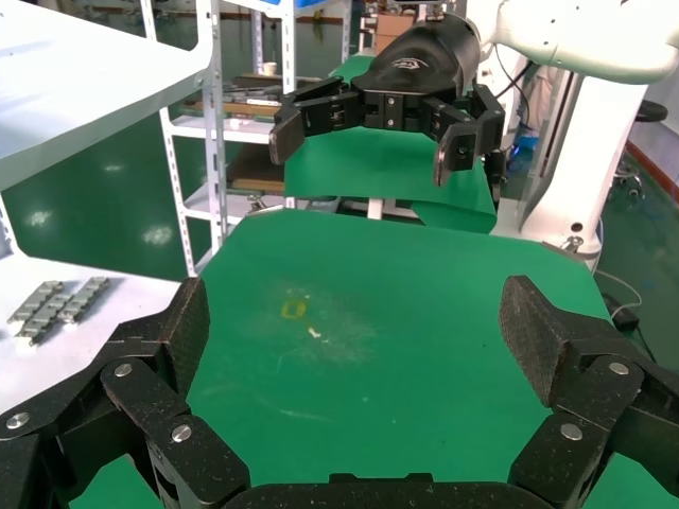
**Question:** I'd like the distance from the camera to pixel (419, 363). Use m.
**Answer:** 0.573

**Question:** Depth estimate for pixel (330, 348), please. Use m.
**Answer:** 0.581

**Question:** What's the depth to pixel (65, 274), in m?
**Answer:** 0.867

